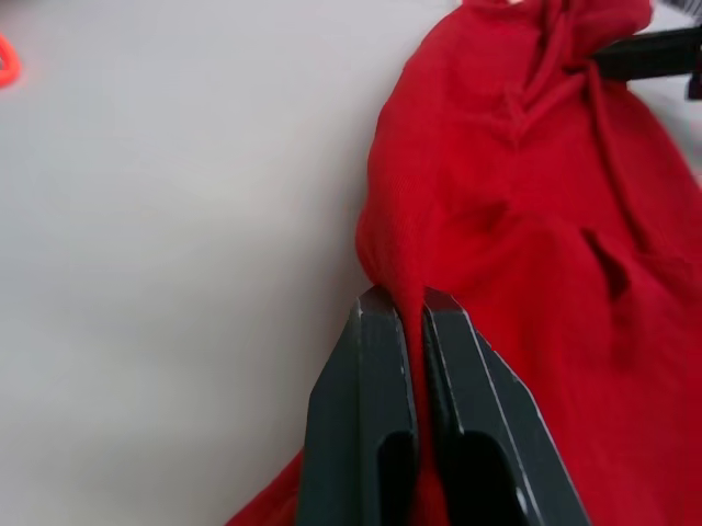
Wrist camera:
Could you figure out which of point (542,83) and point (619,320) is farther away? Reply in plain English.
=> That's point (542,83).
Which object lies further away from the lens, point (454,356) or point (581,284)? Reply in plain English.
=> I think point (581,284).
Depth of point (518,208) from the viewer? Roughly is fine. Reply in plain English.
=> Roughly 164 mm.
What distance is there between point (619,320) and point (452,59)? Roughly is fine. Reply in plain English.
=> roughly 149 mm
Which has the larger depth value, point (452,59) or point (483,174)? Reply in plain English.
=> point (452,59)
